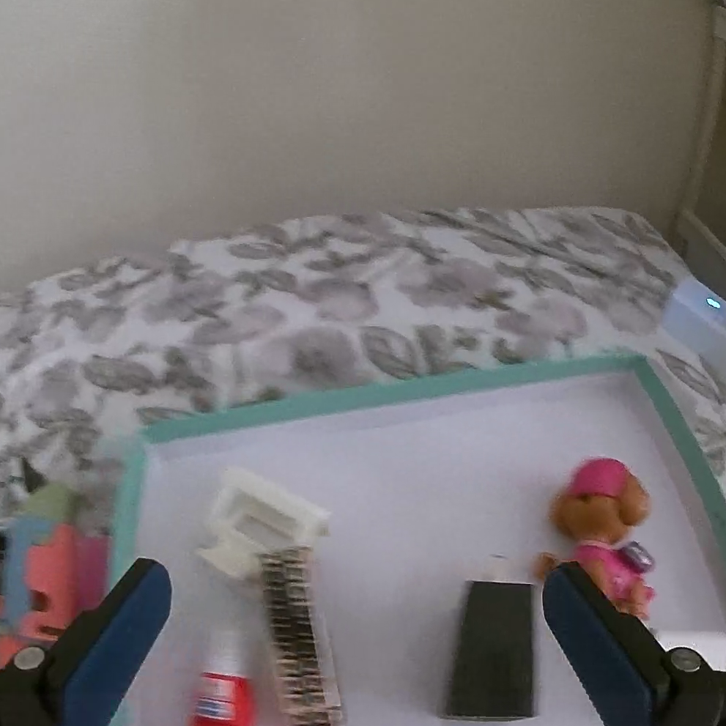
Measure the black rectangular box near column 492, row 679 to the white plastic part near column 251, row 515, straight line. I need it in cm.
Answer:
11.8 centimeters
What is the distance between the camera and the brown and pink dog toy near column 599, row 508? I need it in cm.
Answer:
16.8 centimeters
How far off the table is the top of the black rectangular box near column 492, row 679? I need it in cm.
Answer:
4.2 centimeters
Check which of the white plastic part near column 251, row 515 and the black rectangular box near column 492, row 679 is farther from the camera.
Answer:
the white plastic part
